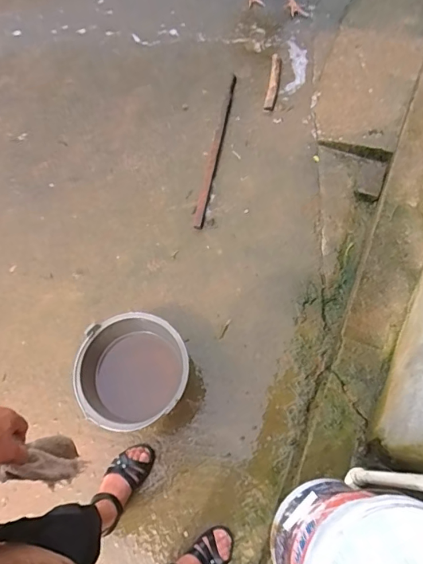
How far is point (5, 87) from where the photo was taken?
168.4 cm

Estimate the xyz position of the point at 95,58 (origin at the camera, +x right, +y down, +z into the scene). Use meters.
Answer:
(-0.450, -0.866, 1.732)

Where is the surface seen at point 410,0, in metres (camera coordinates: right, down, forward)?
(0.749, -1.062, 1.684)

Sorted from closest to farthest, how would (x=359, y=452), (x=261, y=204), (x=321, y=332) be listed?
(x=359, y=452) < (x=321, y=332) < (x=261, y=204)

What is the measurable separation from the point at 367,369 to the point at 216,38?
137.2 cm

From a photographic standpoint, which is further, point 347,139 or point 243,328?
point 347,139

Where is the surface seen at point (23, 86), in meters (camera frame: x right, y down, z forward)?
(-0.709, -0.735, 1.682)

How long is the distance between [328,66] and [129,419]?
135.7cm

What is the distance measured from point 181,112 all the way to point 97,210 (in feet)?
1.532

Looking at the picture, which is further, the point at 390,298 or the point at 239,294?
the point at 239,294

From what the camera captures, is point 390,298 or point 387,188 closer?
point 390,298

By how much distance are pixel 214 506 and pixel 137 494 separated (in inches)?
7.91

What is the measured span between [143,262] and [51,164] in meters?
0.530

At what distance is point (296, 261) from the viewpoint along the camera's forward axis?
136.3 cm

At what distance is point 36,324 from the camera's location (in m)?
1.374

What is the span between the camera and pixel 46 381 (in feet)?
4.335

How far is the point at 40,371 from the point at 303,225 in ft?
3.007

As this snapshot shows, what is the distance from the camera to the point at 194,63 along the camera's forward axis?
169.0 centimetres

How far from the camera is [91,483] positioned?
1.185 metres

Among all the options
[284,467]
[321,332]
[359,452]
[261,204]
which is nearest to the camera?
[359,452]

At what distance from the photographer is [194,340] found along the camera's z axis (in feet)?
4.290

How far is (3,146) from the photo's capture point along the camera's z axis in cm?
162.5

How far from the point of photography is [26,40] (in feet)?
5.881
